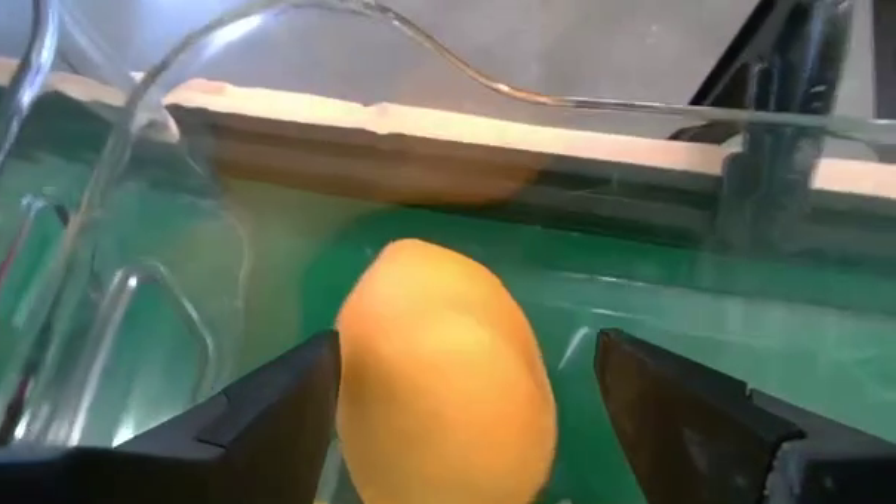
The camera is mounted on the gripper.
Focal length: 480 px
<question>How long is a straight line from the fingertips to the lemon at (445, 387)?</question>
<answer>0.011 m</answer>
